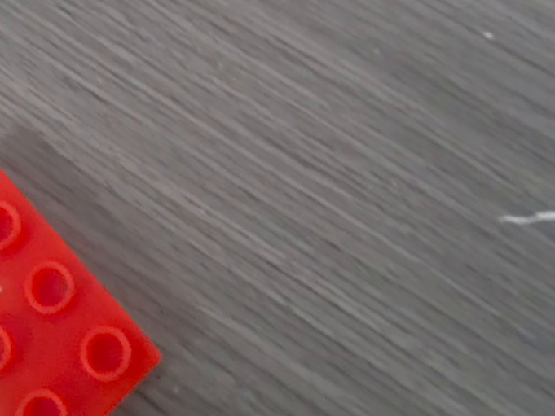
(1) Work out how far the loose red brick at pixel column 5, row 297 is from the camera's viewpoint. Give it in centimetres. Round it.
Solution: The camera is 9 cm from the loose red brick at pixel column 5, row 297.
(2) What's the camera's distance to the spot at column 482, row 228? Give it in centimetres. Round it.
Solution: Looks like 14 cm.
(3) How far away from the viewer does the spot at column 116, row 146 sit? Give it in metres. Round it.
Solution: Close to 0.12 m.
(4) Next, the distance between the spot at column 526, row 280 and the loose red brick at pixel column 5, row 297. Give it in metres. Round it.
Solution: 0.11 m or so.
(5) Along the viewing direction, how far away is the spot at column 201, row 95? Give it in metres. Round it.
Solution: Its depth is about 0.13 m.
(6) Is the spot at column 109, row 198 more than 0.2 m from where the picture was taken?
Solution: No
